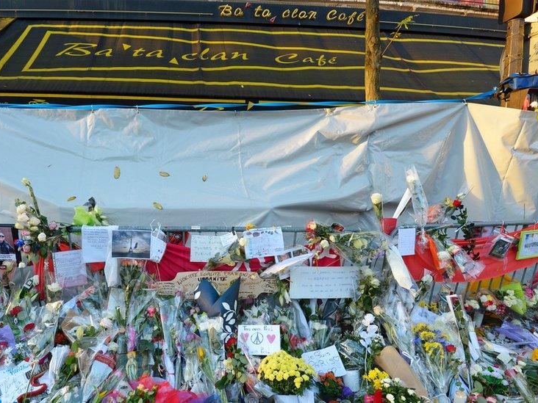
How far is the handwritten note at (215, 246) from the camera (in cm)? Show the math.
Edges: (190, 241), (237, 238)
True size ≈ 34.5 cm
Size in pixels = √((237 − 190)² + (241 − 238)²) = 47 px
Focal length ≈ 430 px
Depth = focal length × true size / size in pixels = 430 × 34.5 / 47 = 315.6 cm
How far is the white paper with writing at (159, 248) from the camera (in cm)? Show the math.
Edges: (159, 229), (158, 262)
True size ≈ 23.6 cm
Size in pixels = √((159 − 158)² + (262 − 229)²) = 33 px
Depth = focal length × true size / size in pixels = 430 × 23.6 / 33 = 307.5 cm
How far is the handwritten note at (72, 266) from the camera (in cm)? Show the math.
Edges: (67, 250), (72, 286)
True size ≈ 26.9 cm
Size in pixels = √((72 − 67)² + (286 − 250)²) = 36 px
Depth = focal length × true size / size in pixels = 430 × 26.9 / 36 = 321.3 cm
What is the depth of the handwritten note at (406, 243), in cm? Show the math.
Edges: (406, 227), (406, 256)
True size ≈ 20.7 cm
Size in pixels = 256 − 227 = 29 px
Depth = focal length × true size / size in pixels = 430 × 20.7 / 29 = 306.9 cm
